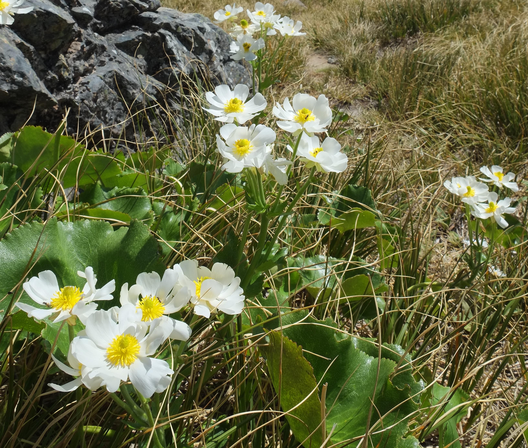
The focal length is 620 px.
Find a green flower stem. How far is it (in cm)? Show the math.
Pixel: (288, 212)
Opposite edges: (264, 258), (314, 167)
Size in pixels = √((314 - 264)² + (258 - 167)²) = 104 px
True size ≈ 7.8 cm
Depth = focal length × true size / size in pixels = 620 × 7.8 / 104 = 46.5 cm
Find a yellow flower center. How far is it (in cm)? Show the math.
Pixel: (123, 350)
Opposite edges: (111, 362), (135, 338)
Size in pixels = √((135 - 111)² + (362 - 338)²) = 34 px
True size ≈ 1.9 cm
Depth = focal length × true size / size in pixels = 620 × 1.9 / 34 = 34.6 cm
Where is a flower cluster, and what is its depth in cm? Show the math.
Pixel: (130, 322)
Opposite edges: (29, 315), (243, 291)
Size in pixels = √((243 - 29)² + (315 - 291)²) = 215 px
True size ≈ 12.4 cm
Depth = focal length × true size / size in pixels = 620 × 12.4 / 215 = 35.8 cm
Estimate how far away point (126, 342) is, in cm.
33.5
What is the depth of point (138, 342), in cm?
34.4
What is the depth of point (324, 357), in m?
0.50
